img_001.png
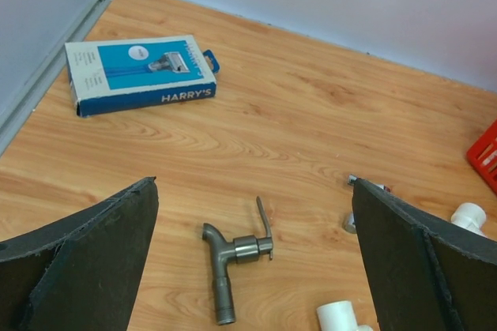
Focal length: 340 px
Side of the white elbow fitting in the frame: right.
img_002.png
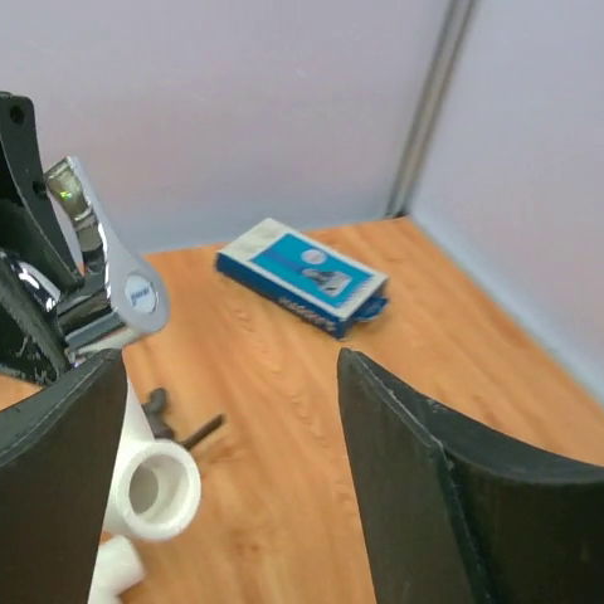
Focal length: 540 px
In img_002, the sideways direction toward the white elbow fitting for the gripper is left.
